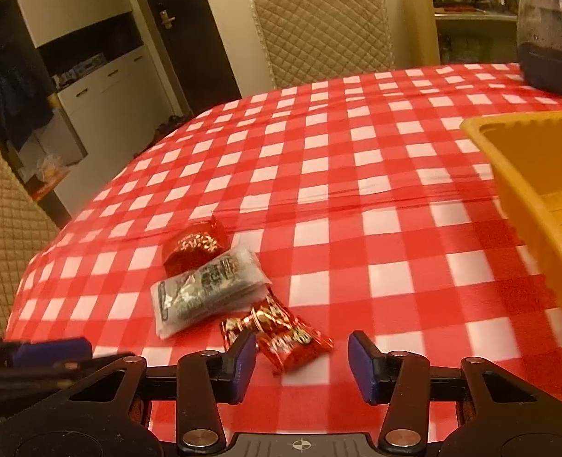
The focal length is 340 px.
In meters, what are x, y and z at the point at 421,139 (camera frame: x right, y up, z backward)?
(0.145, 0.096, -0.334)

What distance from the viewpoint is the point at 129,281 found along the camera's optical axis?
0.29m

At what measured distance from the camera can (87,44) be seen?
2.08 metres

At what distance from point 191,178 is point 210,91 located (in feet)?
9.45

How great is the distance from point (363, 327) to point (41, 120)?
233.0 cm

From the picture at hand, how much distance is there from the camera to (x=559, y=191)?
0.720 ft

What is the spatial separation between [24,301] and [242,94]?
4.143ft

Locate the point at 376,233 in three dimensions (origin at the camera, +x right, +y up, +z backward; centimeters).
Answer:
(7.0, -0.3, -24.9)

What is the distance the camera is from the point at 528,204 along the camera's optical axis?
0.14 metres

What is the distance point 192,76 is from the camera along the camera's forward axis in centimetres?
290.6

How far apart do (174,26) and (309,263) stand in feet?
10.32

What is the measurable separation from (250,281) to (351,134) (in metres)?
0.23

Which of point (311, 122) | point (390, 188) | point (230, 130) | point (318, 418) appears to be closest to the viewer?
point (318, 418)

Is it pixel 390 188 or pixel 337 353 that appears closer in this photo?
pixel 337 353

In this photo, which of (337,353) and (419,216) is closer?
(337,353)

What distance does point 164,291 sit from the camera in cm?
23.8

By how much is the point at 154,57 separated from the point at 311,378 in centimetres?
318.4

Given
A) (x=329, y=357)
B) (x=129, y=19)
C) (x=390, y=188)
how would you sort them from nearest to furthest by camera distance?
(x=329, y=357)
(x=390, y=188)
(x=129, y=19)

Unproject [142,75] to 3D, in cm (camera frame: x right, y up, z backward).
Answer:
(-117.2, 130.3, -255.7)

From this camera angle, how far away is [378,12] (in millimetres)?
915

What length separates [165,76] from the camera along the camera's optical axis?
2.79m

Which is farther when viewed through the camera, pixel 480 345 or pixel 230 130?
pixel 230 130

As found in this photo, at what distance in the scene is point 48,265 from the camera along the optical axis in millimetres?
359
